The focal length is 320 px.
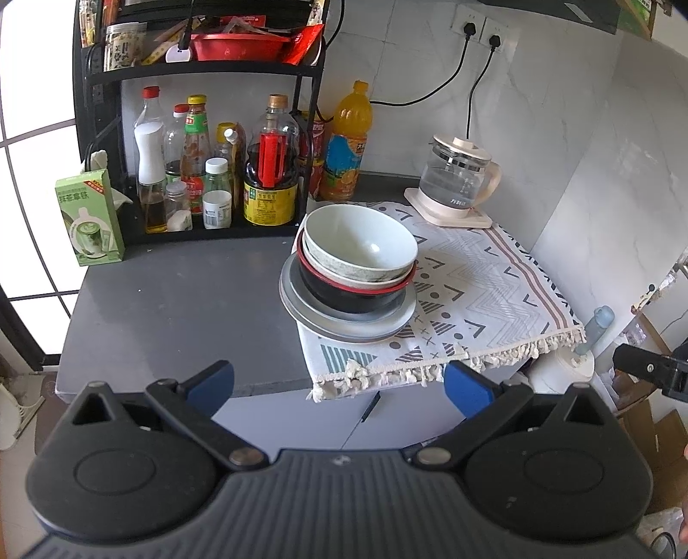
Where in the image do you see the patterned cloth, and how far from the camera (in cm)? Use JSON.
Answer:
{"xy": [495, 297], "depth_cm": 59.2}

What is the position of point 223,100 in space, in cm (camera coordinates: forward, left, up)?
(55.2, 24.0, 38.2)

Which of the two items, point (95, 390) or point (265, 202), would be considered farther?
point (265, 202)

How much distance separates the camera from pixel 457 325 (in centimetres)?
51.6

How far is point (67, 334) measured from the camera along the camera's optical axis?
0.343m

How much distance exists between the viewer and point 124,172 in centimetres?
56.1

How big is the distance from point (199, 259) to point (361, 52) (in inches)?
21.54

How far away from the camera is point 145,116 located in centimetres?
46.5

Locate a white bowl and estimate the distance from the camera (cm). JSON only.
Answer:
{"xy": [359, 243], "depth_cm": 47.8}

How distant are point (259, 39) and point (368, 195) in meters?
0.470

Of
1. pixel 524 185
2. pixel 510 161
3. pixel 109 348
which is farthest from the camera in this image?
pixel 524 185

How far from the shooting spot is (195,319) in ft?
1.405

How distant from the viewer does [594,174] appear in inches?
36.57

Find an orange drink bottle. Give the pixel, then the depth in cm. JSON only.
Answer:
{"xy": [346, 146], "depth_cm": 63.6}

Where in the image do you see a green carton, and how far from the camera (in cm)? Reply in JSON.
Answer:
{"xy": [88, 217], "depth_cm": 38.9}

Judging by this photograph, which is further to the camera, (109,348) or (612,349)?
(612,349)

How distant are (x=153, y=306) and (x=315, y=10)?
0.560 meters

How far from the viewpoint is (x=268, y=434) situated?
51.9cm

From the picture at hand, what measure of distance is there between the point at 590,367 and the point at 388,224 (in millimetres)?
984

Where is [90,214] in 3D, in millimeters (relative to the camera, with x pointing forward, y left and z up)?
(387, 398, 113)

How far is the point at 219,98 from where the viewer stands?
54.5cm
